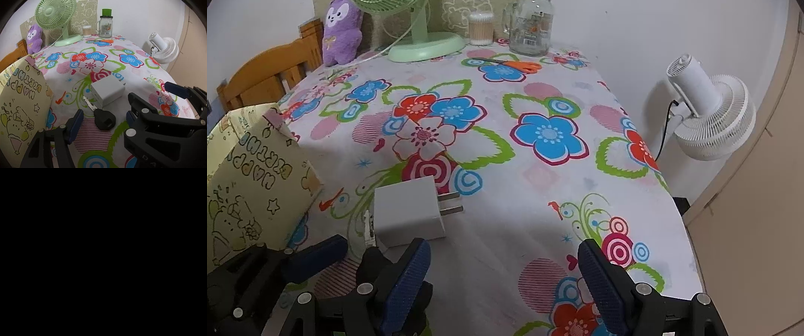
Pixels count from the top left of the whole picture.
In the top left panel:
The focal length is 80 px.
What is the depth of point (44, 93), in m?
0.106
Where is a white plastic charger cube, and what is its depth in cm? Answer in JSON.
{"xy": [108, 92], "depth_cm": 12.0}
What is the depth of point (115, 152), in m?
0.086
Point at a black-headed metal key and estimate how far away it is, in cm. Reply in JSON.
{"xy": [104, 120], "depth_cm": 11.0}
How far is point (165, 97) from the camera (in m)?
0.144
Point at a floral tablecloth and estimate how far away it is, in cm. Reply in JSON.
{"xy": [129, 72], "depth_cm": 19.0}
